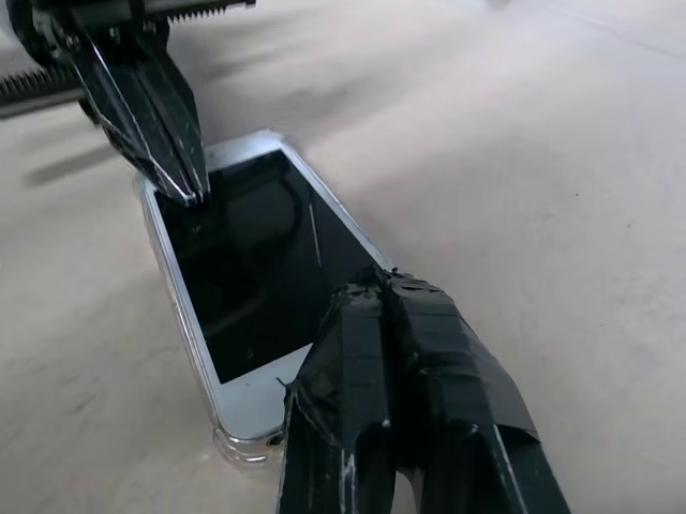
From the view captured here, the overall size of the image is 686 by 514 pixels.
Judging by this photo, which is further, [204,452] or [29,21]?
[29,21]

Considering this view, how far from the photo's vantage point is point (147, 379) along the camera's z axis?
0.103 metres

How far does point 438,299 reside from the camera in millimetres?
78

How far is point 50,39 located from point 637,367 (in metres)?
0.192

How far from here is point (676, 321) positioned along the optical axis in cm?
10.4

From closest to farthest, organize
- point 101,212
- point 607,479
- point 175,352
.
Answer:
point 607,479 < point 175,352 < point 101,212

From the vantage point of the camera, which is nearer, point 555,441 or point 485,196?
point 555,441

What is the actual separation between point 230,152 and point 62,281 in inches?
2.67

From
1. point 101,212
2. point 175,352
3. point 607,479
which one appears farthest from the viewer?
point 101,212

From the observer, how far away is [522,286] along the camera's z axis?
11.5 cm

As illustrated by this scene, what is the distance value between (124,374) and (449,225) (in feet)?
0.325

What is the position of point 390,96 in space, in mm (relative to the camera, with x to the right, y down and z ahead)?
(23, -68, 179)

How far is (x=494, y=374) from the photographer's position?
6.3 centimetres

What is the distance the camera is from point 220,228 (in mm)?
127

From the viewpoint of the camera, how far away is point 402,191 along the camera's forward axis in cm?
14.2

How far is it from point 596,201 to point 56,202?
0.591 feet

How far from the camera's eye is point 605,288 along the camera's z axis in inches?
4.42

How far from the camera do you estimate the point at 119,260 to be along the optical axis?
0.128 m

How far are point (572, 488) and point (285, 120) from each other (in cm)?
15.1

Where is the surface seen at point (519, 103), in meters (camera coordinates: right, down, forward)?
(0.073, -0.062, 0.169)

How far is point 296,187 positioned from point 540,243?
7.7cm

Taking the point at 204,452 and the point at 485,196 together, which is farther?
the point at 485,196

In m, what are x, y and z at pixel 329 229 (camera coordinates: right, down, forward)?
(-0.002, -0.008, 0.127)
